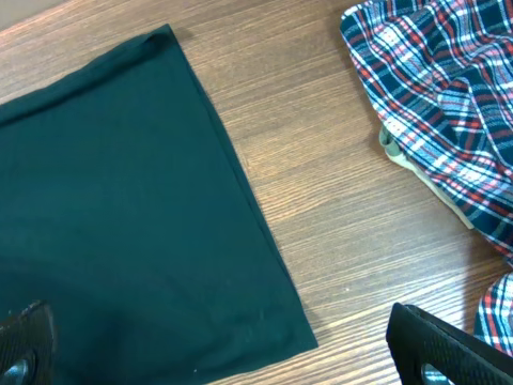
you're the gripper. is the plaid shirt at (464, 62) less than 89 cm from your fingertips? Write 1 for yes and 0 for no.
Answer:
1
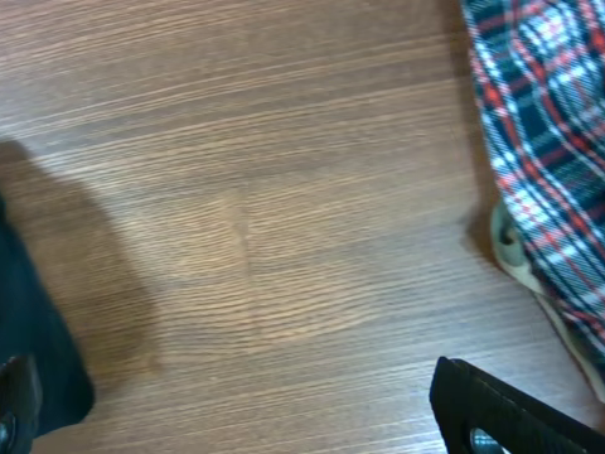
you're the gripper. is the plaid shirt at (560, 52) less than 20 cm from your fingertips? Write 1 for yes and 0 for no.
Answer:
0
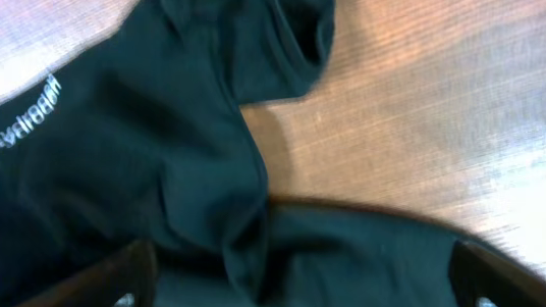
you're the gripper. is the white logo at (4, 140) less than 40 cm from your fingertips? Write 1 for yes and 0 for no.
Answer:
1
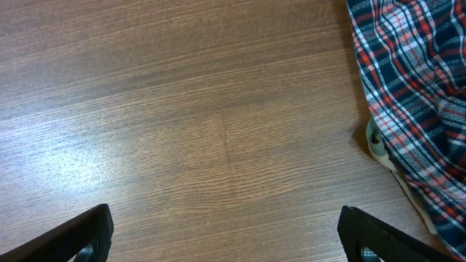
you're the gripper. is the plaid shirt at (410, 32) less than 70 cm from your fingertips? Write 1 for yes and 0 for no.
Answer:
1
